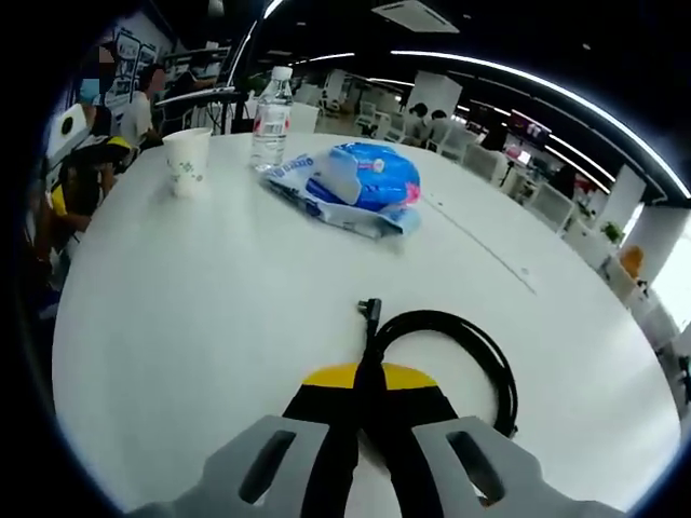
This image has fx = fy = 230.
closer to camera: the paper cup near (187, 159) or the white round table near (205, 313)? the white round table
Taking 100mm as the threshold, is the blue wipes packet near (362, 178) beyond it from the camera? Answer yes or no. yes
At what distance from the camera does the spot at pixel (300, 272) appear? 193mm
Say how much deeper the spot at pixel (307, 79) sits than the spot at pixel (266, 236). 3555mm
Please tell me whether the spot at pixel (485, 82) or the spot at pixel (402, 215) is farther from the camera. the spot at pixel (485, 82)
